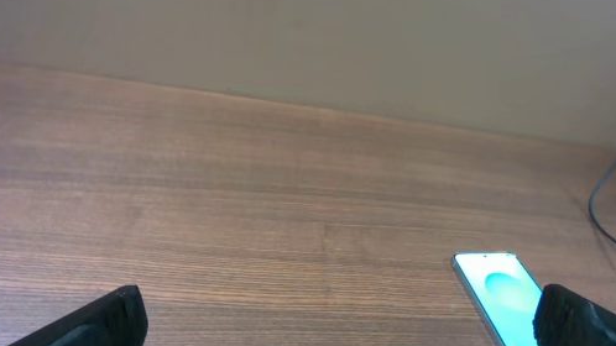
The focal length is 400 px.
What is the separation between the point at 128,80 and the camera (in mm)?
589

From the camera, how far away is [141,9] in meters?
0.543

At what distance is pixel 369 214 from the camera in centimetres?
41.1

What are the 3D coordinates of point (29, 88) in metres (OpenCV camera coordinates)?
(-0.344, -0.106, 0.524)

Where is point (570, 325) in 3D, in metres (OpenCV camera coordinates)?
(0.054, 0.031, 0.078)

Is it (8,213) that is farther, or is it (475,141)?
(475,141)

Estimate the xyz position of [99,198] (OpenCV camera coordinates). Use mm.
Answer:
(-183, 22, 371)

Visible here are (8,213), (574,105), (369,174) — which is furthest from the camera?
(574,105)

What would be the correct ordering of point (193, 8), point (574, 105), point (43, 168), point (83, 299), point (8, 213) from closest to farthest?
point (83, 299), point (8, 213), point (43, 168), point (193, 8), point (574, 105)

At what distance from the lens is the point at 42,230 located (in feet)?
1.078

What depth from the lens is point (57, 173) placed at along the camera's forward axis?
0.391 meters

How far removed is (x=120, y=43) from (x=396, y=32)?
383 mm

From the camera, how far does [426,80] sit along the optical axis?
607 millimetres

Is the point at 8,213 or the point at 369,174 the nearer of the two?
the point at 8,213

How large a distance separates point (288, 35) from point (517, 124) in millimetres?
410

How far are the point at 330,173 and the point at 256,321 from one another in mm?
219

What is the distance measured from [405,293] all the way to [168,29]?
1.510 feet

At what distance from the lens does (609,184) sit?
0.564 m

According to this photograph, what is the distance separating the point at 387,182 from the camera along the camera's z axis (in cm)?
46.8

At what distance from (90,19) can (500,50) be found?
1.900 feet

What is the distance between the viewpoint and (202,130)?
1.656 ft

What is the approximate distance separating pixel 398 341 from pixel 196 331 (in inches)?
5.55
